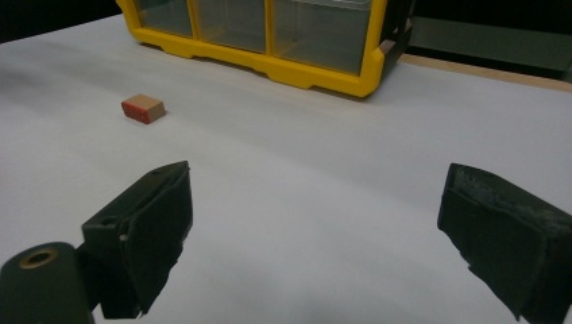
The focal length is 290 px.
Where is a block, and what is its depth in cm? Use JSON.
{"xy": [143, 107], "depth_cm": 28.5}
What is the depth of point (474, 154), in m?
0.251
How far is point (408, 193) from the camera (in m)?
0.216
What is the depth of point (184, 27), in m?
0.408
